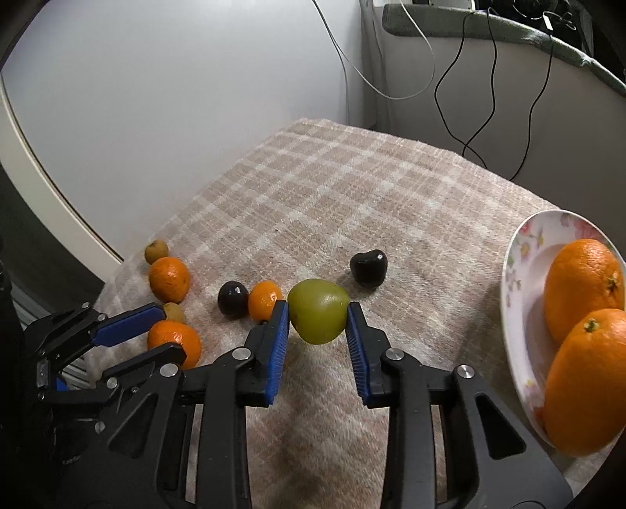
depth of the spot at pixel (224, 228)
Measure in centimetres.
About 22.5 centimetres from the camera.
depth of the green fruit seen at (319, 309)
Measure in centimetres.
About 10.9 centimetres from the camera.
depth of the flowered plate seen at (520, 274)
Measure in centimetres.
About 11.2 centimetres from the camera.
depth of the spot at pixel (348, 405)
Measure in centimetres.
About 11.4 centimetres from the camera.
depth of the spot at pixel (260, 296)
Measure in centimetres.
About 15.1 centimetres from the camera.
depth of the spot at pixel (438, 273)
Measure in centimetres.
About 15.3 centimetres from the camera.
